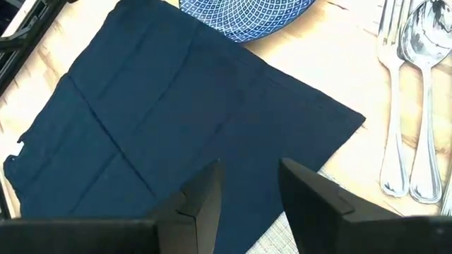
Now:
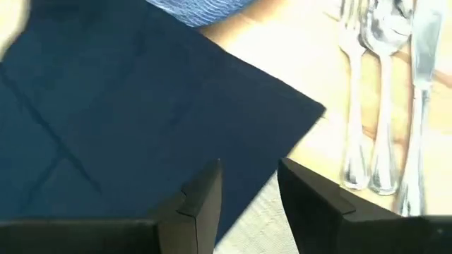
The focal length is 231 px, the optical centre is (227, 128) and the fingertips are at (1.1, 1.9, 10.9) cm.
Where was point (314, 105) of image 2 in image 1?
[354, 115]
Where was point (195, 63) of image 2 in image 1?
[239, 74]
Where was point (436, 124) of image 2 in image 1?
out of view
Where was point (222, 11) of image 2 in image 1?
[263, 28]
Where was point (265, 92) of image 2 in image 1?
[306, 103]
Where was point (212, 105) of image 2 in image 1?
[254, 113]
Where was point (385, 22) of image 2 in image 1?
[426, 36]
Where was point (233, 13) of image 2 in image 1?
[274, 29]
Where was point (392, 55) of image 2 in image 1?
[433, 67]
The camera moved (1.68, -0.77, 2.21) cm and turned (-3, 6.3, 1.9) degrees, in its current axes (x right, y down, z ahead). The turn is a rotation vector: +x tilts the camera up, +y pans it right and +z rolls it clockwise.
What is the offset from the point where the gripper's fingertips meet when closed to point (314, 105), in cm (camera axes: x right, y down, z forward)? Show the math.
In image 1: (354, 115)
Lens distortion: small
Without the rotation = (354, 115) rotated by (3, -6.3, -1.9) degrees = (323, 100)
Disparity in x = 323 - 314 = 9 px, too small to triangulate
Depth ≈ 21.4 cm
Right of the camera = (x - centre x) * depth / focal length = (314 - 227) * 21.4 / 231 = 8.1 cm
Down from the camera = (y - centre y) * depth / focal length = (105 - 128) * 21.4 / 231 = -2.1 cm
Offset = (right, down, depth) - fingertips = (8.1, -2.1, 21.4) - (1.1, 1.9, 10.9) = (7.0, -4.0, 10.5) cm
Would closing now pinch that exact spot? no
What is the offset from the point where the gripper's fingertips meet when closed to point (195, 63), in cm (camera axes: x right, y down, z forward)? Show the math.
In image 1: (239, 74)
Lens distortion: small
Without the rotation = (239, 74) rotated by (3, -6.3, -1.9) degrees = (212, 61)
Disparity in x = 212 - 195 = 17 px
Pixels from centre = 212 - 227 = -15 px
Depth = (focal length * move right - pixels from centre * move ahead) / disparity = (231 * 1.68 - (-15) * 2.21) / 17 = (388.08 - (-33.15)) / 17 = 421.23 / 17 = 24.8 cm
Right of the camera = (x - centre x) * depth / focal length = (195 - 227) * 24.8 / 231 = -3.4 cm
Down from the camera = (y - centre y) * depth / focal length = (63 - 128) * 24.8 / 231 = -7.0 cm
Offset = (right, down, depth) - fingertips = (-3.4, -7.0, 24.8) - (1.1, 1.9, 10.9) = (-4.5, -8.9, 13.9) cm
Would closing now pinch that exact spot? no
